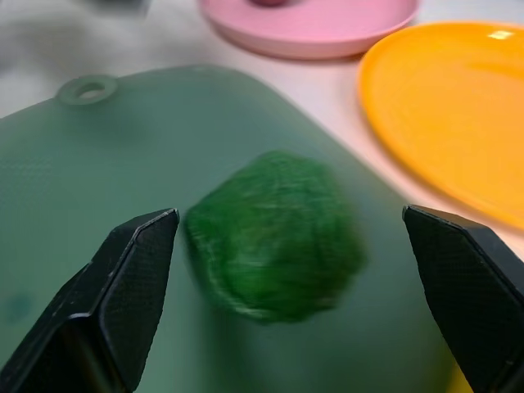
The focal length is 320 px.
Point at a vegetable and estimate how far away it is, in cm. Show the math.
Position in the image: (278, 232)
Edge pixels: (241, 169), (306, 319)
Span in the image = √((306 − 241)² + (319 − 169)²) = 163 px
Physical span ≈ 5.3 cm
Depth = focal length × physical span / span in the image = 320 × 5.3 / 163 = 10.4 cm
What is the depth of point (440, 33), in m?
0.257
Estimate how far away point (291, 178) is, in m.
0.106
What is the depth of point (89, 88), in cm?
21.5
